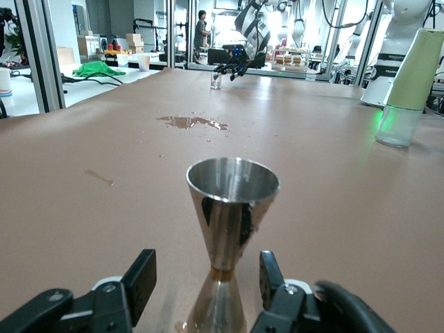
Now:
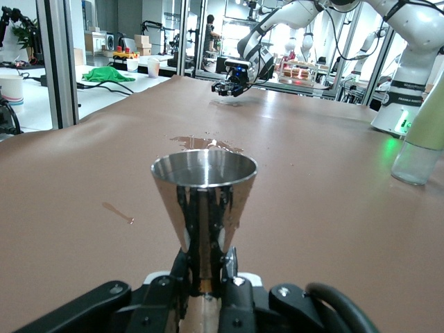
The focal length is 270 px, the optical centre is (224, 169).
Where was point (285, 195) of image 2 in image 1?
[266, 159]
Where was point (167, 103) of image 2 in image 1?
[156, 90]
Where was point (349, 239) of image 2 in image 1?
[326, 191]
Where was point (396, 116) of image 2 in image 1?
[384, 89]
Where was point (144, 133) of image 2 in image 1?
[131, 115]
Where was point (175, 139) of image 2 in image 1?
[160, 119]
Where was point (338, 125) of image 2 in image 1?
[327, 103]
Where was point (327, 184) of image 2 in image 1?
[310, 149]
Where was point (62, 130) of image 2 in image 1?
[48, 114]
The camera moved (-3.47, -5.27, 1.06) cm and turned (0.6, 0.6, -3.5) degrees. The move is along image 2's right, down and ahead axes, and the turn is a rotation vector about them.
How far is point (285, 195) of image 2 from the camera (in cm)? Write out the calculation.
Match in image 1: (266, 159)
Lens distortion: small
Corrected for the turn = (266, 159) rotated by (-0.6, -0.6, 3.5) degrees = (264, 164)
Parallax in y = 164 - 195 = -31 px
Pixels from centre = 164 - 169 = -5 px
Depth = (focal length * move down - pixels from centre * move ahead) / parallax = (270 * (-5.27) - (-5) * 1.06) / (-31) = (-1422.9 - (-5.3)) / (-31) = -1417.6 / (-31) = 45.7 cm
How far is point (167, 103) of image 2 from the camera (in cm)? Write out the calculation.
Match in image 1: (156, 90)
Lens distortion: small
Corrected for the turn = (156, 90) rotated by (-0.6, -0.6, 3.5) degrees = (158, 89)
Parallax in y = 89 - 103 = -14 px
Pixels from centre = 89 - 169 = -80 px
Depth = (focal length * move down - pixels from centre * move ahead) / parallax = (270 * (-5.27) - (-80) * 1.06) / (-14) = (-1422.9 - (-84.8)) / (-14) = -1338.1 / (-14) = 95.6 cm
